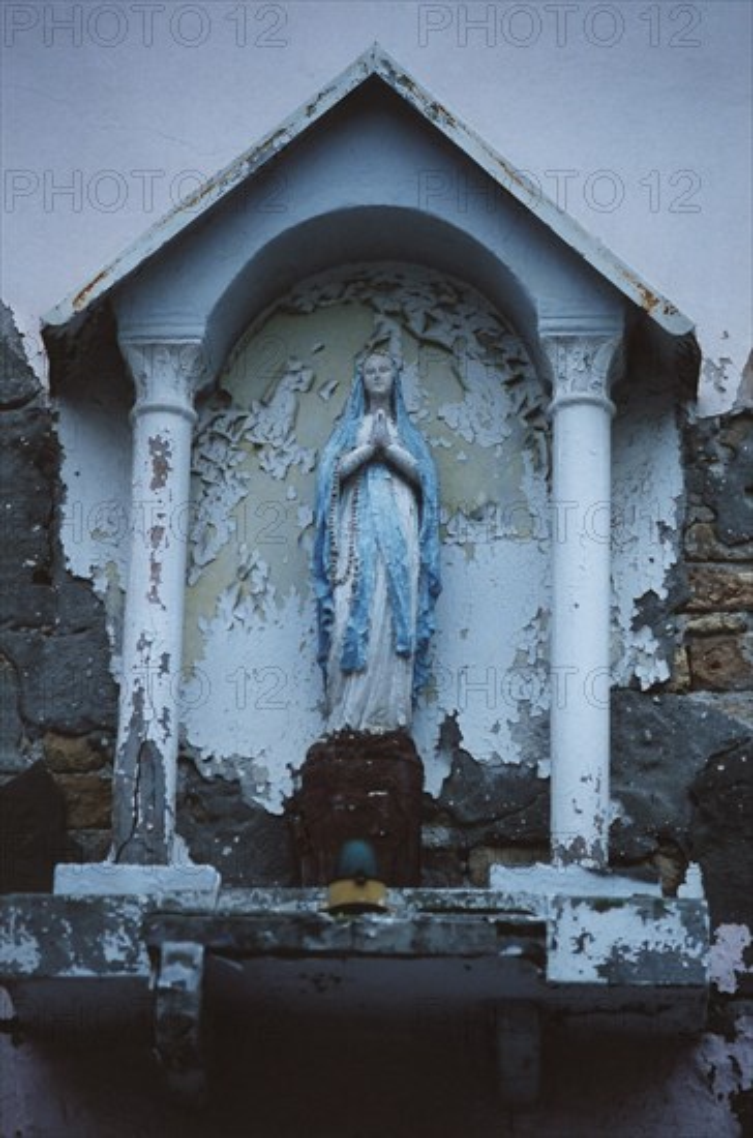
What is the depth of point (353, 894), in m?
6.961
